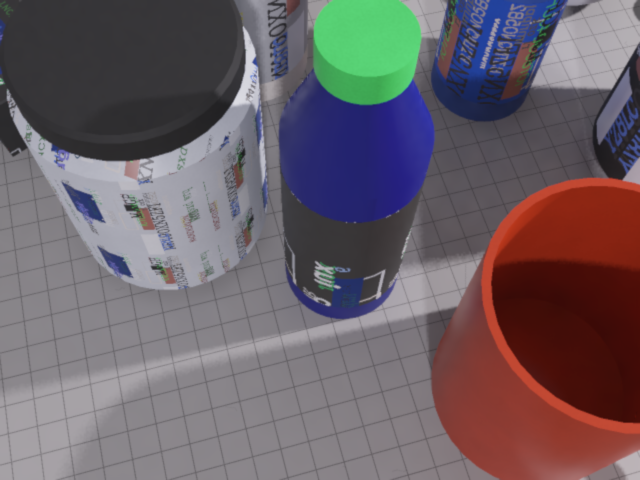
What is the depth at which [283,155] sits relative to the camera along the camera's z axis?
0.262 metres

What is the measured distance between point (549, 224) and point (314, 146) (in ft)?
0.322

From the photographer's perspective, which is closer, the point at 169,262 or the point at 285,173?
the point at 285,173

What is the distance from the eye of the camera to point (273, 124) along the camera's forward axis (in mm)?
402

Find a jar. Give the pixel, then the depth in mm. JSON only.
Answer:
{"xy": [144, 129], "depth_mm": 252}

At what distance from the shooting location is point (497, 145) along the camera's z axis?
399mm

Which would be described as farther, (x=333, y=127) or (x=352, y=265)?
(x=352, y=265)

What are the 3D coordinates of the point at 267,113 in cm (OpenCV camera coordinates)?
(-2.7, -6.4, 40.4)

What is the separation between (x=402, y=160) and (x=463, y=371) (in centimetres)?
8.4

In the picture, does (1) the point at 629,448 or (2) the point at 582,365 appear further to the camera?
(2) the point at 582,365

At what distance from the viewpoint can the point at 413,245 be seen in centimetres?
37.4

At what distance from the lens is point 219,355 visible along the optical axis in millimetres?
350

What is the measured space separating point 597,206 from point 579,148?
130mm

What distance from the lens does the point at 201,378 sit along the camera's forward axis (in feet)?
1.133

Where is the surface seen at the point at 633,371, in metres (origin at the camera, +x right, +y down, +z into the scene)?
(0.131, 0.055, 0.332)

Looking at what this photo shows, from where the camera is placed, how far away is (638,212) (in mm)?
275

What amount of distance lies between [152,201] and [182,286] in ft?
0.264

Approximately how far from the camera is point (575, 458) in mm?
269
